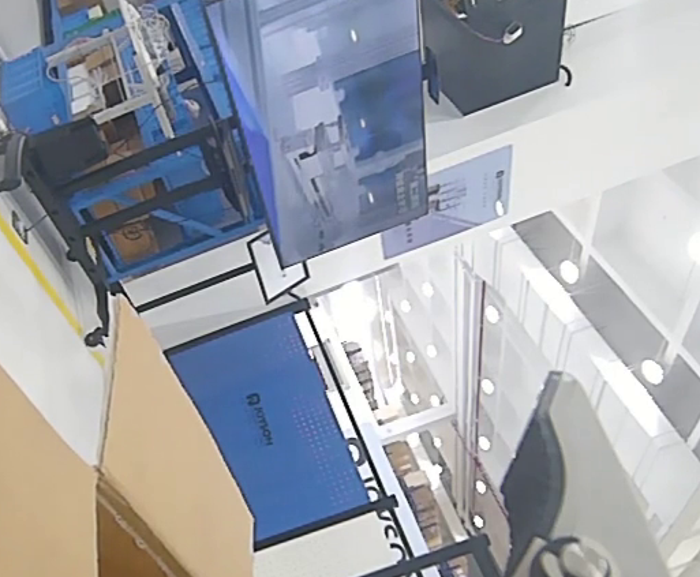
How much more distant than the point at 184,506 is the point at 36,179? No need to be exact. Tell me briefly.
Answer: Close to 7 ft.
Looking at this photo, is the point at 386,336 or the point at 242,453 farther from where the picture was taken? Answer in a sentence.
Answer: The point at 386,336 is deeper.
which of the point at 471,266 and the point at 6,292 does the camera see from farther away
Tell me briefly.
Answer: The point at 471,266, by depth.
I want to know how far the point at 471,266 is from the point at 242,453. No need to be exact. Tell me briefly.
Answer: About 10 ft apart.
